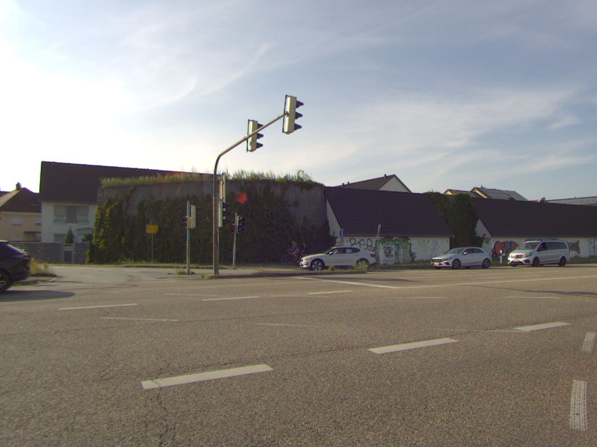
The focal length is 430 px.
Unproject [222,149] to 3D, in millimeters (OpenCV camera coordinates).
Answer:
(-3297, -3084, 18772)

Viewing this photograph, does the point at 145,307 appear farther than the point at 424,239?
No

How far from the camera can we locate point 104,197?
3669 cm

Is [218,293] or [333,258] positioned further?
[333,258]

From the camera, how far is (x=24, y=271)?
12657 millimetres

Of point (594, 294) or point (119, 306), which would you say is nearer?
point (119, 306)

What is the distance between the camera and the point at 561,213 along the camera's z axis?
52.0 metres

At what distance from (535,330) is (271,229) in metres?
27.8

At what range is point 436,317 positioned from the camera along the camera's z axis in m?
7.70

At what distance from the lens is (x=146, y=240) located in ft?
114

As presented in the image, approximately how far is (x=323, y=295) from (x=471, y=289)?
4.38 m

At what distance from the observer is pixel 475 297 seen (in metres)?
10.1

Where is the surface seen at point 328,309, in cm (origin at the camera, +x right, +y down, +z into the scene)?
(58, 161, 837)

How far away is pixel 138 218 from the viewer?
35232mm

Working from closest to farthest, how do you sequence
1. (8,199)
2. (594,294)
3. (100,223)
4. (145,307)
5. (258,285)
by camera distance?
(145,307) → (594,294) → (258,285) → (100,223) → (8,199)

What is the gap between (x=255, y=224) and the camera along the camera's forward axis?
33.3 m

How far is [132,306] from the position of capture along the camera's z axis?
8.67 metres

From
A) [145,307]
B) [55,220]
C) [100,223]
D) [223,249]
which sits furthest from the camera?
[55,220]

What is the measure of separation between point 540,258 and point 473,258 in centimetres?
621

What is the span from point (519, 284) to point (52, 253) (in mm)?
14365

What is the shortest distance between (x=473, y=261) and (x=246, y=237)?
1616cm

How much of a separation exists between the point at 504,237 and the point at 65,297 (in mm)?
43450

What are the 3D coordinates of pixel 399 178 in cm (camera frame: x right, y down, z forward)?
(1350, -579, 5741)
